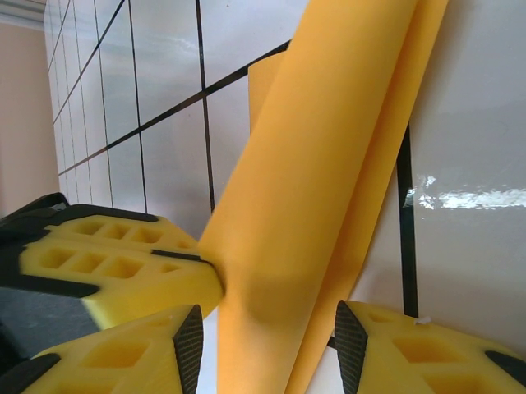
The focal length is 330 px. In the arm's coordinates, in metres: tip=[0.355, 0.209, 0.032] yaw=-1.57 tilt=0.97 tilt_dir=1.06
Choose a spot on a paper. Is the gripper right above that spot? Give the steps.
Paper: at (329, 165)
Going straight down, the gripper lands at: (271, 319)
Gap right in the picture ≈ 0.018 m
Gap up in the picture ≈ 0.044 m
Picture right, in the arm's axes = (cos(yaw), sin(yaw)) = (cos(-1.57), sin(-1.57)) = (0.001, -1.000)
Picture up, in the arm's axes = (-sin(yaw), cos(yaw)) = (1.000, 0.001)
Move = gap right * picture right + gap up * picture up = 0.018 * (0.001, -1.000) + 0.044 * (1.000, 0.001) = (0.044, -0.018) m
New position = tip + move = (0.355, 0.209) + (0.044, -0.018) = (0.399, 0.191) m
Distance to move = sqrt(0.044^2 + (-0.018)^2) = 0.048 m
Lined up (within 0.02 m)? 0.048 >= 0.02, so no
